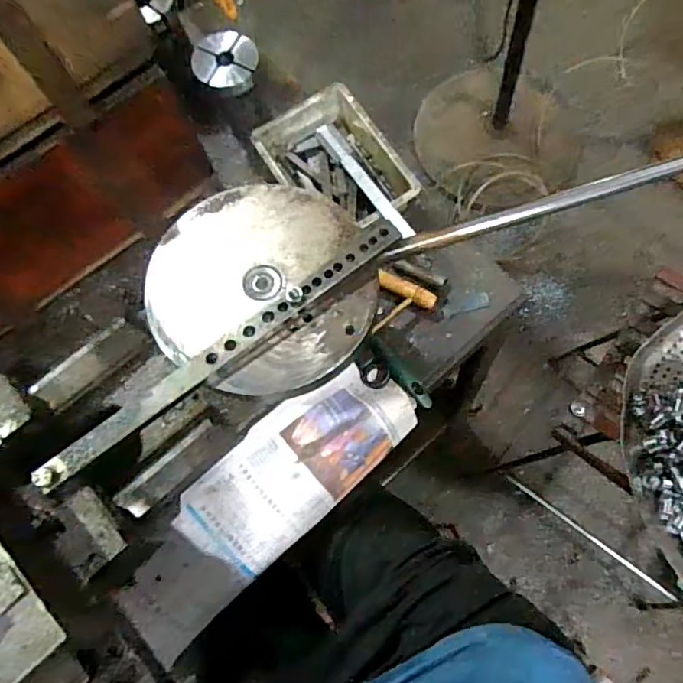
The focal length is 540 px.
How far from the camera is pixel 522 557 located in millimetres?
1140

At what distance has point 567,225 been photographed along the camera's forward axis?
1.33 meters

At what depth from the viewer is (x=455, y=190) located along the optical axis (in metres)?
1.46

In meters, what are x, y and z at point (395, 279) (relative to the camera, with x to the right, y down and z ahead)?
(0.062, -0.065, 0.583)

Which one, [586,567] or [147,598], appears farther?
[586,567]

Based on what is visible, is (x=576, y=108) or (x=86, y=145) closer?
(x=86, y=145)

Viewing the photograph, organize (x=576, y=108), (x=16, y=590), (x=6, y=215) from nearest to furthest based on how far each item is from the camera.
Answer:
1. (x=16, y=590)
2. (x=6, y=215)
3. (x=576, y=108)

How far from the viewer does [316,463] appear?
1.723ft

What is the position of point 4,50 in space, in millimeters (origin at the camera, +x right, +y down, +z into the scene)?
(-238, -208, 439)

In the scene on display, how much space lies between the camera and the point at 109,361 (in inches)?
19.18

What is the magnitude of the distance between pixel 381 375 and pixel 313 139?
11.70 inches

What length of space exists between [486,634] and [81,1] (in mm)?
614

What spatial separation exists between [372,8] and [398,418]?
1.48 meters

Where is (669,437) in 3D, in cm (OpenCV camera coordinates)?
(35.9, 10.5, 54.4)

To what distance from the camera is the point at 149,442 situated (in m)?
0.48

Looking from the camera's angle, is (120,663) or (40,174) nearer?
(120,663)

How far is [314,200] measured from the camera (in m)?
0.49

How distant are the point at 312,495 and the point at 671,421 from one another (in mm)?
396

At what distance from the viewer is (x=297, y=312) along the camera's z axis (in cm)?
44.6

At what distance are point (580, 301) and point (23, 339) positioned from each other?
117.0 cm

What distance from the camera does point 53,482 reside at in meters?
0.41

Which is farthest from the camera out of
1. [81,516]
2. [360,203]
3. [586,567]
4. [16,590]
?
[586,567]

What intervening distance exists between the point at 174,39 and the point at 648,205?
1.30 meters
